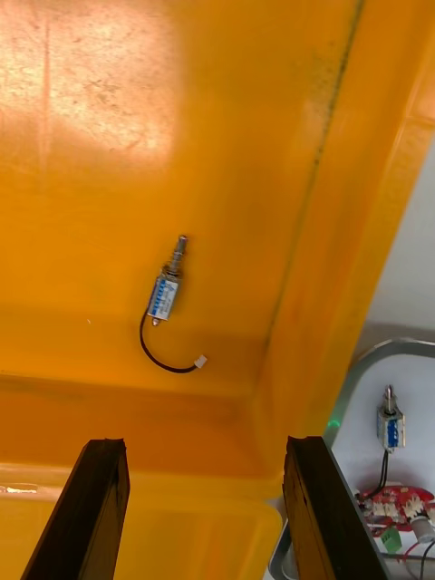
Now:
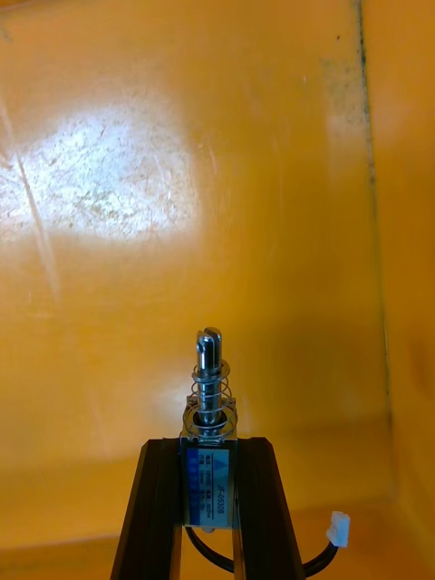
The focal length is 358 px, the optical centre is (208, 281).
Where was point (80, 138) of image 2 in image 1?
[108, 30]
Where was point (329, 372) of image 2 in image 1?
[237, 294]
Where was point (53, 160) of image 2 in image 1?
[78, 39]
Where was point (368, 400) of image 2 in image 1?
[257, 323]
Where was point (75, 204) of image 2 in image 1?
[85, 85]
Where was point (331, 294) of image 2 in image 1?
[258, 235]
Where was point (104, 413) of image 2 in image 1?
[49, 272]
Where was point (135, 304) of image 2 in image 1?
[107, 189]
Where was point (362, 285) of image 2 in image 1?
[282, 237]
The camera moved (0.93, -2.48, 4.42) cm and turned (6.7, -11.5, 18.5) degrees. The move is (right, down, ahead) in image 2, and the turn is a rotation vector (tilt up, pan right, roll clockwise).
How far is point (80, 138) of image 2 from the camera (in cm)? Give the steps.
Match in image 1: (108, 30)
Lens distortion: small
Corrected for the turn = (108, 30) rotated by (-6.7, 11.5, -18.5) degrees = (126, 126)
Shift in x = 126 - 80 = 46 px
Pixels from centre = 126 - 208 = -82 px
Depth = (focal length * move right - pixels from centre * move ahead) / shift = (358 * 0.93 - (-82) * 4.42) / 46 = (332.94 - (-362.44)) / 46 = 695.38 / 46 = 15.1 cm
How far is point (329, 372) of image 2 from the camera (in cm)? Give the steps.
Match in image 1: (237, 294)
Lens distortion: small
Corrected for the turn = (237, 294) rotated by (-6.7, 11.5, -18.5) degrees = (321, 315)
Shift in y = 315 - 372 = -57 px
Pixels from centre = 315 - 281 = 34 px
Depth = (focal length * move down - pixels from centre * move ahead) / shift = (358 * (-2.48) - 34 * 4.42) / (-57) = (-887.84 - 150.28) / (-57) = -1038.12 / (-57) = 18.2 cm
